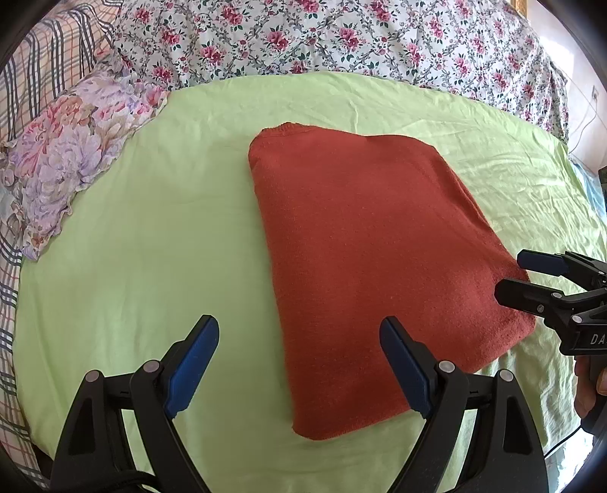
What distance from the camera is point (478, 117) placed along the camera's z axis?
34.1cm

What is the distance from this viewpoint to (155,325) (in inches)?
6.85

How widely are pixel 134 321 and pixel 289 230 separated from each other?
0.170 metres

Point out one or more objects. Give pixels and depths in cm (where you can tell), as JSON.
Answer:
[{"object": "rose-print cover", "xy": [342, 38]}, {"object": "flowered pillow", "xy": [72, 152]}, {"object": "cable", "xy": [582, 132]}, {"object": "green sheet", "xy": [152, 247], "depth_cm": 22.2}, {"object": "rust-red knit garment", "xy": [372, 258], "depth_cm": 16.8}]

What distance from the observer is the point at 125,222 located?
0.245 meters

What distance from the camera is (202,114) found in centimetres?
34.3

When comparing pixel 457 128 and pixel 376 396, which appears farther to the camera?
pixel 457 128

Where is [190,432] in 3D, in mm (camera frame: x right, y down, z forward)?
(-82, 134, 124)

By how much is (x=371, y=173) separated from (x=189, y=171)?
237mm

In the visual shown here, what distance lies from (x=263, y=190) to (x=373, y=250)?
4.49 inches

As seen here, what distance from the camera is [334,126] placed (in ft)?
1.041

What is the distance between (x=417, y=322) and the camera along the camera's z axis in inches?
5.60

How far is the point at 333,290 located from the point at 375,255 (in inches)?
1.77

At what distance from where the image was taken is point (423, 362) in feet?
0.239

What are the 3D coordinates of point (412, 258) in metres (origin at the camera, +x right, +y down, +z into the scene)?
(0.088, 0.002, 0.169)

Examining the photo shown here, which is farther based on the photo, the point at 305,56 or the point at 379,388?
the point at 305,56

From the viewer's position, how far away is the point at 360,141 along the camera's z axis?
264 mm

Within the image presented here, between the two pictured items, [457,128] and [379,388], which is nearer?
[379,388]
